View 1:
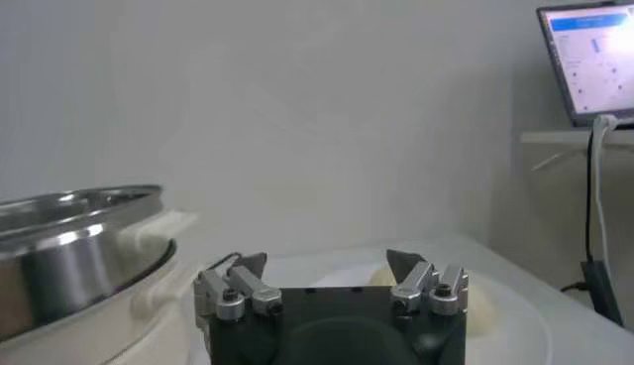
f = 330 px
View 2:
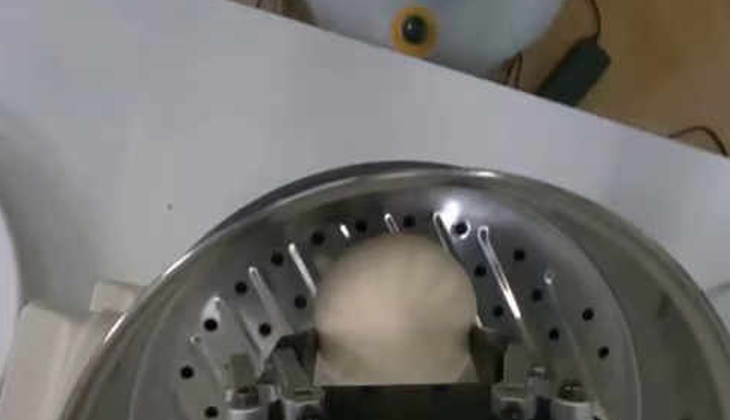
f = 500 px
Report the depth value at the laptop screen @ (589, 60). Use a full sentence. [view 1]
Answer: The distance between the camera and the laptop screen @ (589, 60) comes out to 0.601 m.
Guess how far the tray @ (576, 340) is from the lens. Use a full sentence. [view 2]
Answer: The distance between the camera and the tray @ (576, 340) comes out to 0.272 m.
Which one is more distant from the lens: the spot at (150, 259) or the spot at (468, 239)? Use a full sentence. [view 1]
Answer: Of the spot at (150, 259) and the spot at (468, 239), the more remote from the camera is the spot at (468, 239).
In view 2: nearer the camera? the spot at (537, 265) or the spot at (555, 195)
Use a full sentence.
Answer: Comparing the spot at (537, 265) with the spot at (555, 195), the nearer to the camera is the spot at (555, 195).
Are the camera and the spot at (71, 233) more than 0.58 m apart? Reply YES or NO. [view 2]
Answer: NO
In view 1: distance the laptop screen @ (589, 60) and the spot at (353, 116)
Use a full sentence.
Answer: The laptop screen @ (589, 60) and the spot at (353, 116) are 0.449 m apart.
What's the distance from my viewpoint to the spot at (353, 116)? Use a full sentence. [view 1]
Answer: The distance between the lens and the spot at (353, 116) is 0.677 m.
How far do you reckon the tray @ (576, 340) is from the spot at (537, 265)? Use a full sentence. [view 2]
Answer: The tray @ (576, 340) and the spot at (537, 265) sit about 0.052 m from each other.
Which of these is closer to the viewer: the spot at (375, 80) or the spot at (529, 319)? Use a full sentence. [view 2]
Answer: Between the spot at (375, 80) and the spot at (529, 319), the one closer to the camera is the spot at (529, 319).
